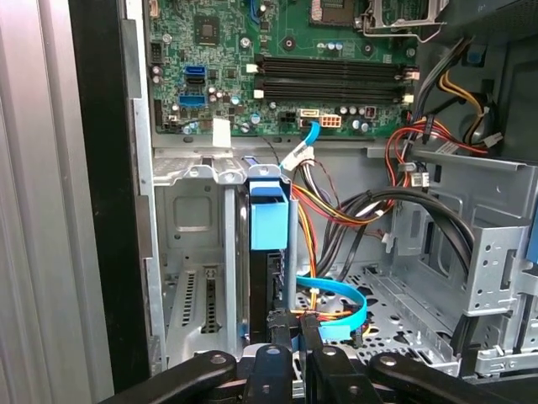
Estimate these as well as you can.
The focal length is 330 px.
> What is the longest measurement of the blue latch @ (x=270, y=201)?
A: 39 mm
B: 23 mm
A: 39 mm
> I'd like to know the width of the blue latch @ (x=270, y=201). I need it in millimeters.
21 mm
